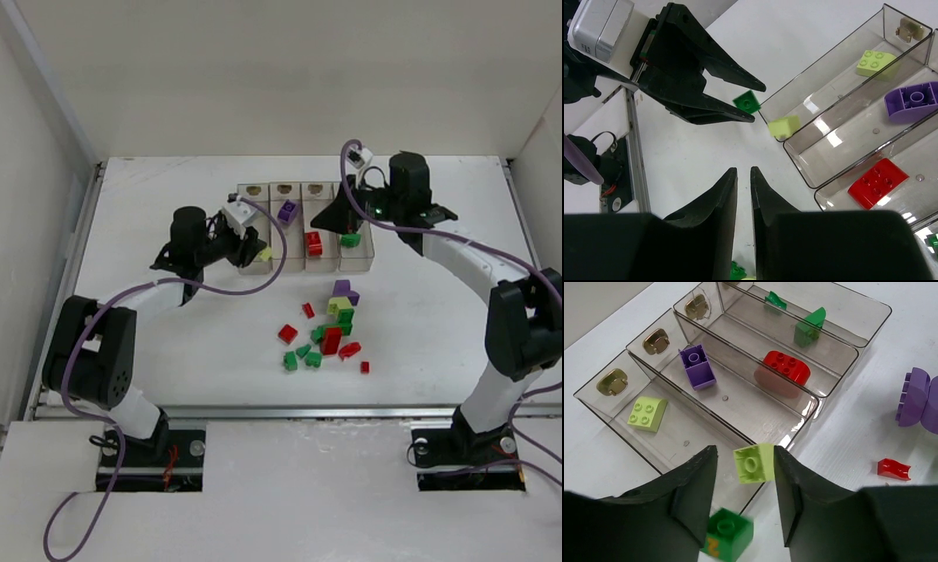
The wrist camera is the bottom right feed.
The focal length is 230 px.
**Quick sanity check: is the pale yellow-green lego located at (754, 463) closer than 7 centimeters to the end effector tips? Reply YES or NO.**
YES.

